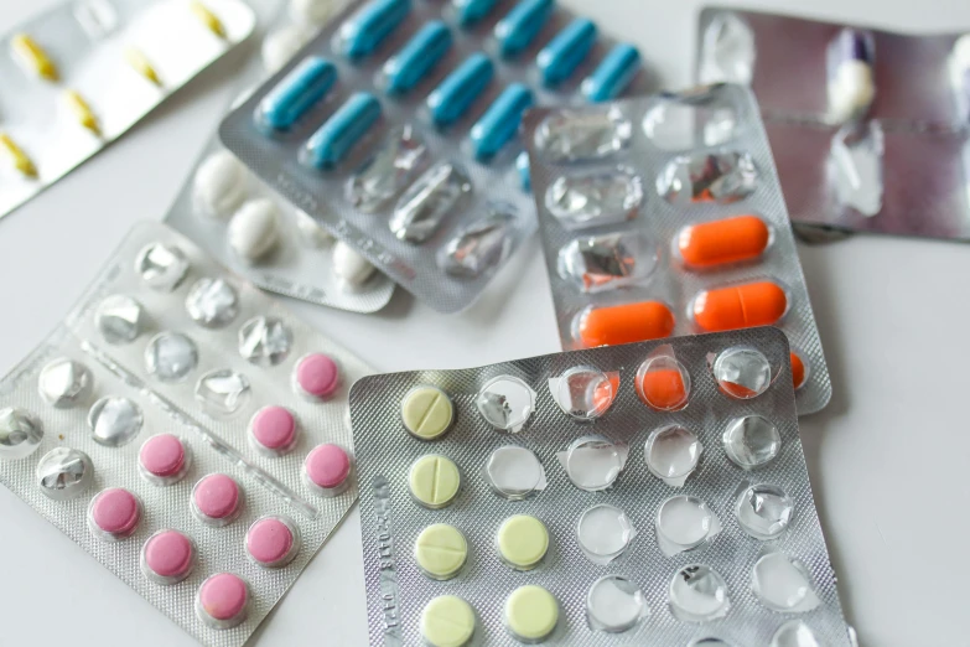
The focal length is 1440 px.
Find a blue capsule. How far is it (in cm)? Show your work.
Position in the image: (342, 130)
Edges: (310, 164), (375, 97)
Span in the image = sqrt((375 - 310)^2 + (164 - 97)^2) = 93 px
True span: about 1.7 cm
Depth = focal length * true span / span in the image = 1440 * 1.7 / 93 = 26.3 cm
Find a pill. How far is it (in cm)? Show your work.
Position in the image: (740, 306)
Edges: (693, 312), (787, 300)
Span in the image = sqrt((787 - 693)^2 + (312 - 300)^2) = 95 px
True span: about 1.6 cm
Depth = focal length * true span / span in the image = 1440 * 1.6 / 95 = 24.3 cm
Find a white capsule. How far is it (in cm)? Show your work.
Position in the image: (219, 185)
Edges: (213, 217), (227, 150)
Span in the image = sqrt((227 - 213)^2 + (217 - 150)^2) = 68 px
True span: about 1.2 cm
Depth = focal length * true span / span in the image = 1440 * 1.2 / 68 = 25.4 cm
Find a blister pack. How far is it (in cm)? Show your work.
Position in the image: (670, 226)
Edges: (539, 109), (829, 382)
Span in the image = sqrt((829 - 539)^2 + (382 - 109)^2) = 398 px
True span: about 7.1 cm
Depth = focal length * true span / span in the image = 1440 * 7.1 / 398 = 25.7 cm
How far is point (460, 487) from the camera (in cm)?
23.5
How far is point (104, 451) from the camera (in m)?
0.24
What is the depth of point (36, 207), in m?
0.27
